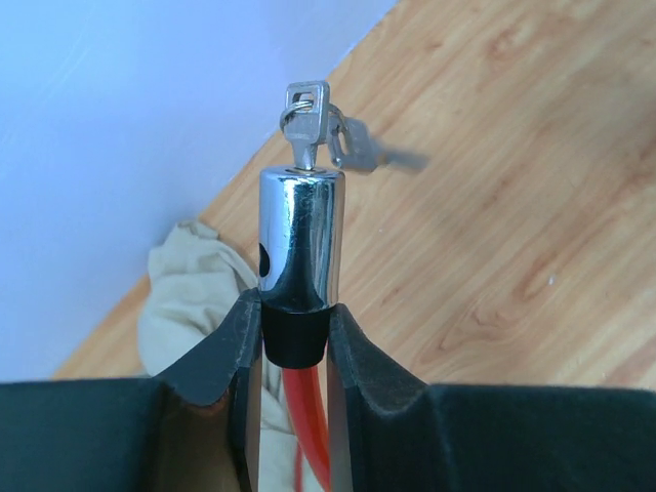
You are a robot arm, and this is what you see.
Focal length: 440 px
### Which has the larger depth value, the point at 31,331 or the point at 578,209?
Comparing the point at 578,209 and the point at 31,331, the more distant object is the point at 31,331.

### Measure the point at 576,89 to the point at 650,426, straight line. I need it in cm.
Between the point at 576,89 and the point at 650,426, the distance is 48.0 cm.

### Tell me if the point at 576,89 is nearer to the camera than 100 cm. True or false?
true

### Calculate the distance from the point at 578,209 to the point at 318,170. I need it in cm.
Straight-line distance, the point at 578,209 to the point at 318,170: 35.4 cm.

### i need the depth for the point at 510,326
I need it in cm.
Measured from the camera, the point at 510,326 is 39.4 cm away.

### So which is further, the point at 318,170 or the point at 196,376?
Of the point at 318,170 and the point at 196,376, the one sitting further away is the point at 318,170.

